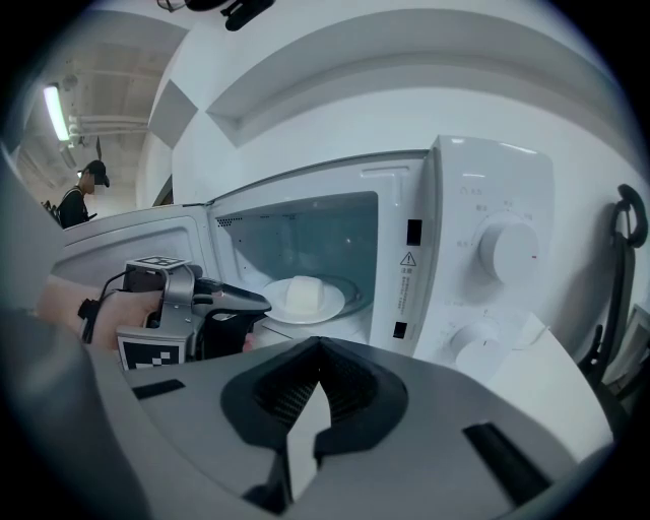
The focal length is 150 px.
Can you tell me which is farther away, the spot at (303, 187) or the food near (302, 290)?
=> The food near (302, 290).
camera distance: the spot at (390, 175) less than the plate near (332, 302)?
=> Yes.
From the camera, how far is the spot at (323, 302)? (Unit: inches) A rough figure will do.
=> 10in.
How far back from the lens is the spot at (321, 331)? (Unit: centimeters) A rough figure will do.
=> 21cm.
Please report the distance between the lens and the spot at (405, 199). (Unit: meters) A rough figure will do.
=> 0.11m.
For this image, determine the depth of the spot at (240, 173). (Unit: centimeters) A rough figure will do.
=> 56cm.
